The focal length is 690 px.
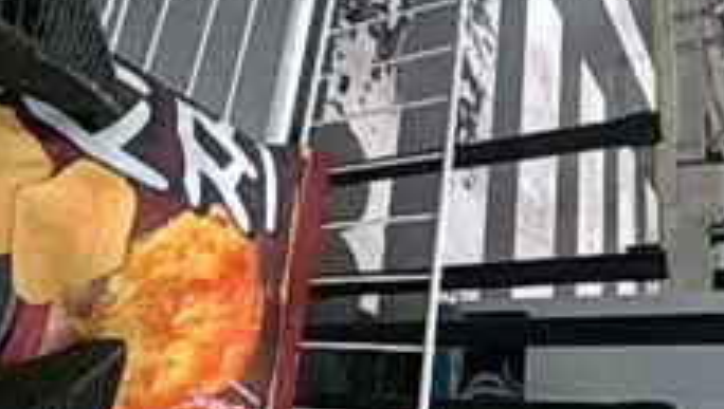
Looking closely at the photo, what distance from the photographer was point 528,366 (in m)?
1.967

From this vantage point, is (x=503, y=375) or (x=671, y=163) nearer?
(x=503, y=375)

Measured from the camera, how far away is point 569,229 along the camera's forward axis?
12.806 ft

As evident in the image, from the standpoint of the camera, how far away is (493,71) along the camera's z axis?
3.117 meters

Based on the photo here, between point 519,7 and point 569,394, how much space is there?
2.279 meters

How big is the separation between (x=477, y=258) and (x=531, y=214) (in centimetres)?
73.7

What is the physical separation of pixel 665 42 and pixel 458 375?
5.757 metres

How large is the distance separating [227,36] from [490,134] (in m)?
1.563

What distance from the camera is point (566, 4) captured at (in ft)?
14.134

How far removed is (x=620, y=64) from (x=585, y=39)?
102.5 cm

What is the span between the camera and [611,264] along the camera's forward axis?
1444 millimetres

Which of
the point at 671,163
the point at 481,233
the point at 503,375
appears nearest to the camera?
the point at 503,375

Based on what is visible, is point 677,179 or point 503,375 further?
point 677,179

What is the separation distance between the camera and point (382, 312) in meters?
2.131

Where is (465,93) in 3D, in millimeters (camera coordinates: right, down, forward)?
(424, -454, 2841)

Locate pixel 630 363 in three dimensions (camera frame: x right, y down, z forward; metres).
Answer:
(0.720, 0.427, 1.826)

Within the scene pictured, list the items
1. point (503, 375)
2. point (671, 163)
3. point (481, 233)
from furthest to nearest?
point (671, 163) → point (481, 233) → point (503, 375)

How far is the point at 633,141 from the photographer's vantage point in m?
1.524

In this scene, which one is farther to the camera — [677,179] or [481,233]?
[677,179]

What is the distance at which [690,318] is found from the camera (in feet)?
3.510

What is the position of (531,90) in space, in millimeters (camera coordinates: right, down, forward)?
(882, -591, 3586)

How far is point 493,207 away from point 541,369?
1.138m

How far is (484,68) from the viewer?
9.942ft
